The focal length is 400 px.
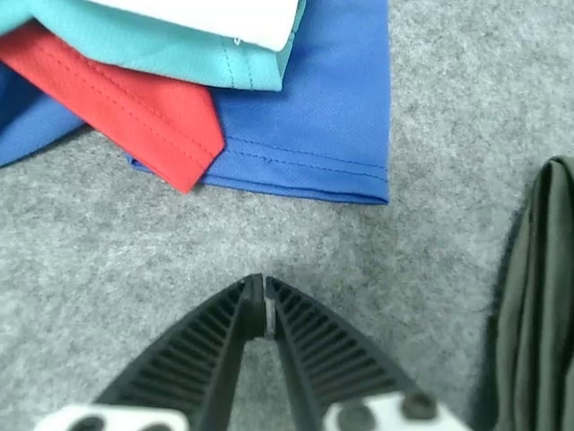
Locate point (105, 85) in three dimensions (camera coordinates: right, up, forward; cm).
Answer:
(-5.9, 4.3, 13.4)

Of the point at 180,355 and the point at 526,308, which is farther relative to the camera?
the point at 526,308

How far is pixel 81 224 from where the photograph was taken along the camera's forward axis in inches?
5.79

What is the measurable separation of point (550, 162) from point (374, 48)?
10.1 cm

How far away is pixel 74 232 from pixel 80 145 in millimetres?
33

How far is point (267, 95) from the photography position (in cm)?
16.8

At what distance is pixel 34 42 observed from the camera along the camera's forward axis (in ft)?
0.399

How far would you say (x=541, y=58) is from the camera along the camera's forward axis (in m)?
0.215

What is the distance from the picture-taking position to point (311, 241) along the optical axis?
16.4cm

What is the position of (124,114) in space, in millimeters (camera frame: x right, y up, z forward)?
(-55, 35, 139)

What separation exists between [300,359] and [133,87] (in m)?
0.106

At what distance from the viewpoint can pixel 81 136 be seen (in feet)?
0.507

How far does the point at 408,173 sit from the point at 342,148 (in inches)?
1.34

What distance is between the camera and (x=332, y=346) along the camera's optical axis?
93 mm

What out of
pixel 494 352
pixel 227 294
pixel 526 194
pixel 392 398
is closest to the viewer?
pixel 392 398

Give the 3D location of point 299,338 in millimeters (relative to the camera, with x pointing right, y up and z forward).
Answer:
(3, -30, 98)

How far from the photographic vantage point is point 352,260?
0.545 ft

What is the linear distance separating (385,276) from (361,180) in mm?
40

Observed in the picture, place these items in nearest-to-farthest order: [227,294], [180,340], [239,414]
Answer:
1. [180,340]
2. [227,294]
3. [239,414]

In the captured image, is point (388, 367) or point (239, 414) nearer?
point (388, 367)

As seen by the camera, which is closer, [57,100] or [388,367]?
[388,367]

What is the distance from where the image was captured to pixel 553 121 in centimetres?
20.6

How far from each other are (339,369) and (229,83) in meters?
0.106
